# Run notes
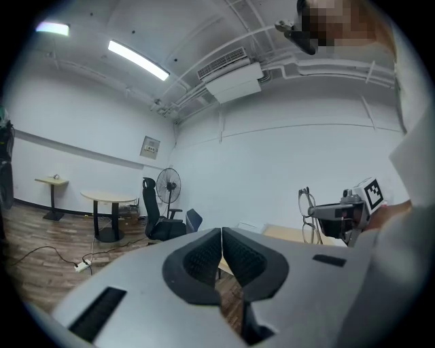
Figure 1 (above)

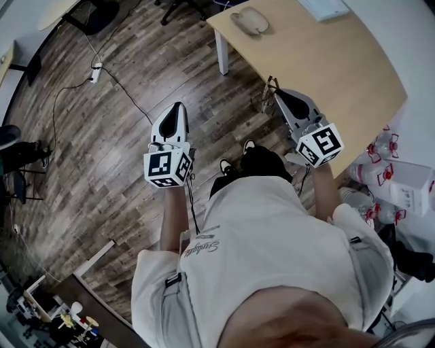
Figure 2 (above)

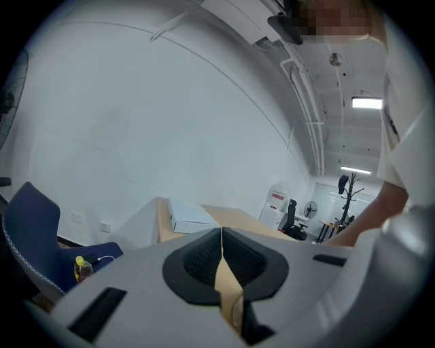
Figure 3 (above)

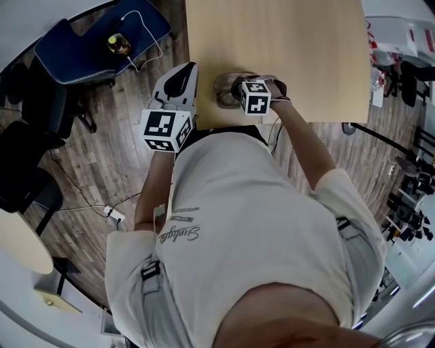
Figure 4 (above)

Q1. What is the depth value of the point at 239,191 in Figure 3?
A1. 4.1 ft

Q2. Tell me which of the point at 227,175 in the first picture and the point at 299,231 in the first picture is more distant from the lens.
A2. The point at 227,175 in the first picture

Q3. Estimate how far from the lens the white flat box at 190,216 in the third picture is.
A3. 1.6 ft

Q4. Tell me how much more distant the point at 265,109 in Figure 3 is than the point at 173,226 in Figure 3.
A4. 2.9 ft

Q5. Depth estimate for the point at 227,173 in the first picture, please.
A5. 5.6 ft

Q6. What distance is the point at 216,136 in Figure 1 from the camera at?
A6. 6.7 ft

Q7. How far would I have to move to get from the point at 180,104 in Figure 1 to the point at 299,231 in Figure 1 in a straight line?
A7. 11.1 ft

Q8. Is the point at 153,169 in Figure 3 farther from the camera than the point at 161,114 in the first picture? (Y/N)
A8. N

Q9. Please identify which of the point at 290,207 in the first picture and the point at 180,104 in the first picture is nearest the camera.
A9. The point at 290,207 in the first picture

